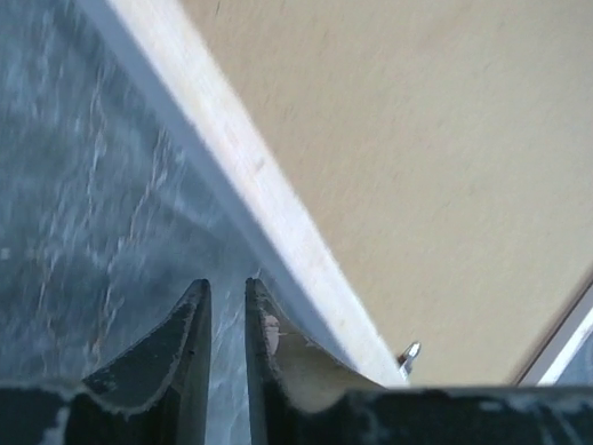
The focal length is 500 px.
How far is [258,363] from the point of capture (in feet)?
0.284

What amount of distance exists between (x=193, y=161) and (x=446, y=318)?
0.476 ft

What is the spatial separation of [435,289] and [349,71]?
10.7cm

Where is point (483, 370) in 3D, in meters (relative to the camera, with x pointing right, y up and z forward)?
(0.095, -0.076, 0.265)

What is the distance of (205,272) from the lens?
15.7 centimetres

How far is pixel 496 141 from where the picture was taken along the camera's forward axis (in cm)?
21.9

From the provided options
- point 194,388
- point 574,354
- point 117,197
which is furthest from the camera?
point 574,354

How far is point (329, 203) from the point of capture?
171 millimetres

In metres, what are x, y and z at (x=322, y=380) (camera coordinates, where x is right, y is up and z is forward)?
(0.004, -0.024, 0.076)

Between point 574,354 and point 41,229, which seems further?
point 574,354

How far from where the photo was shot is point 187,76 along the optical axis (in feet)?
0.409

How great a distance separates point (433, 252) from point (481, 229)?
0.102 ft

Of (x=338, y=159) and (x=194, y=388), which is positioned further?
(x=338, y=159)

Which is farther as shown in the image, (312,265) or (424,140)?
(424,140)

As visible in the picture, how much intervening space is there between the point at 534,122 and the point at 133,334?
19.4 cm

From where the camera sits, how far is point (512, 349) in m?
0.278

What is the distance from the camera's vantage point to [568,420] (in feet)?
0.114

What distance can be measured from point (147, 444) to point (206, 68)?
103mm

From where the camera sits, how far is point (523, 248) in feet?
0.844

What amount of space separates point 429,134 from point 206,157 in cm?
9.3

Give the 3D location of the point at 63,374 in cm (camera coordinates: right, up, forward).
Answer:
(-6.7, -4.4, 13.4)

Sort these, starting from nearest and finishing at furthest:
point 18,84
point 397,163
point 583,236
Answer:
point 18,84
point 397,163
point 583,236

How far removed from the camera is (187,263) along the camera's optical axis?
0.498 ft
